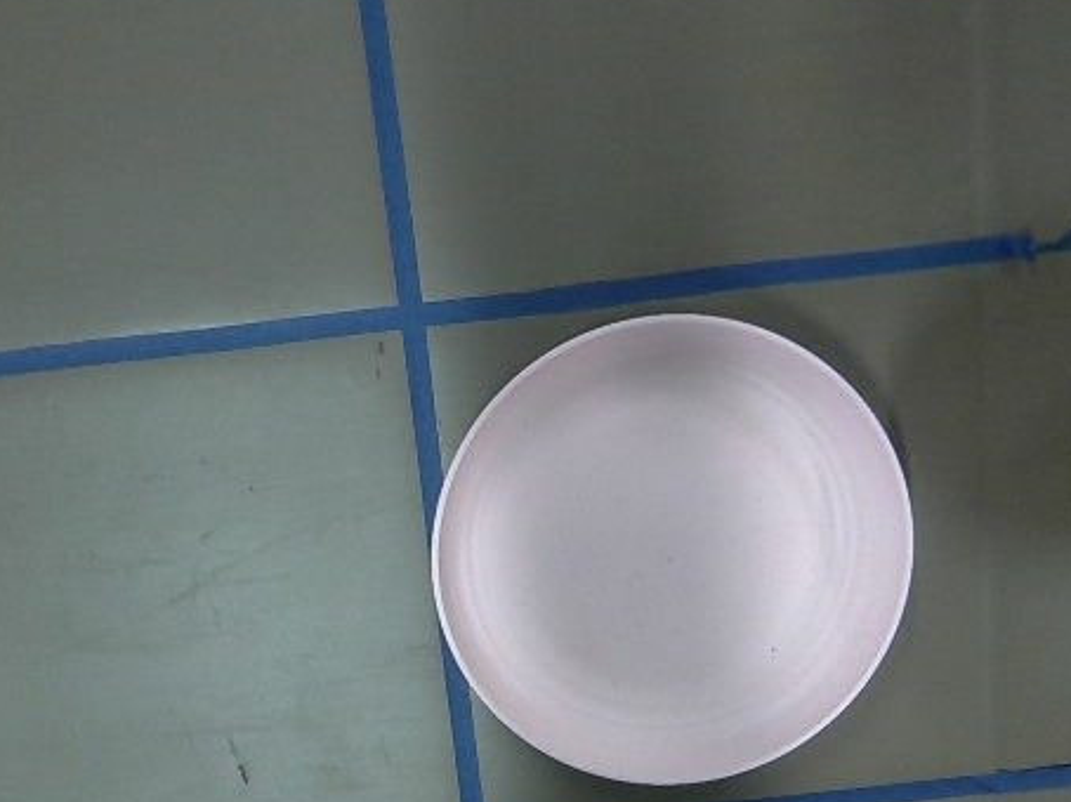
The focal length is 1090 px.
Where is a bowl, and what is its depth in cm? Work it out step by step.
Location: (675, 531)
Endpoints: (501, 721), (842, 380)
Span in pixels = sqrt((842 - 501)^2 + (721 - 380)^2) = 482 px
Actual span ≈ 19.9 cm
Distance from the camera = focal length * actual span / span in pixels = 1090 * 19.9 / 482 = 45.0 cm
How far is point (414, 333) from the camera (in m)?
0.460
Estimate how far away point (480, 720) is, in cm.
49.6
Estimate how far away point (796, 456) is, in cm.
46.5
